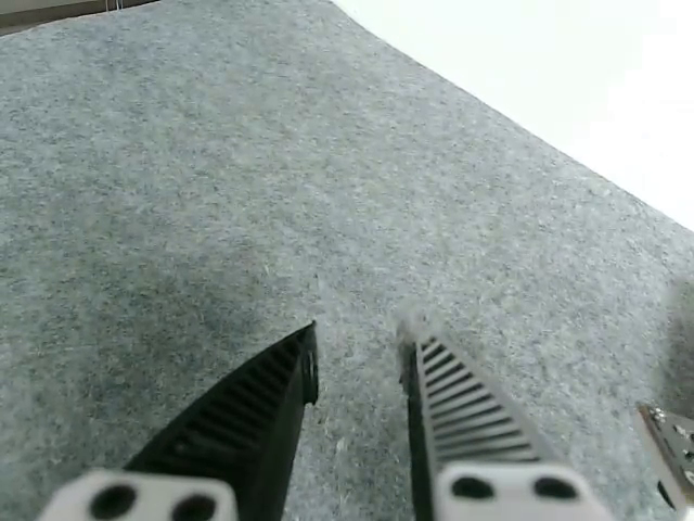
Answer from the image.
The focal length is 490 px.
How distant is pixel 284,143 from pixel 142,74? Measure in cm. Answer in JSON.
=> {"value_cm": 13.0}
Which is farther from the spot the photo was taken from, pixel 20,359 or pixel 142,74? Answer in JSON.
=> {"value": "pixel 142,74"}
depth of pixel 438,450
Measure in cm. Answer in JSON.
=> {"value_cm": 8.5}
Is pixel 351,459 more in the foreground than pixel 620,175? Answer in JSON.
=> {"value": true}
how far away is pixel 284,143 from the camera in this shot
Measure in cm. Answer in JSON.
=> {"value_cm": 38.0}
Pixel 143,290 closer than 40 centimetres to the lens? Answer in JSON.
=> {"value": true}
